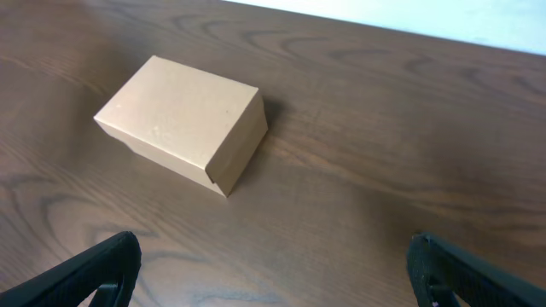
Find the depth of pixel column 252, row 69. about 53.5 centimetres
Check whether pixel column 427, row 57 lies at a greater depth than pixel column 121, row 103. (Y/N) Y
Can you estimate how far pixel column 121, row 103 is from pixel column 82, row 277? about 37.2 centimetres
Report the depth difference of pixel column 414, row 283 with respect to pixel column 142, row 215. about -32.0 centimetres
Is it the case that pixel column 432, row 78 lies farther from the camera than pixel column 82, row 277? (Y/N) Y
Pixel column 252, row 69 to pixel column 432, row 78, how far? about 31.9 centimetres
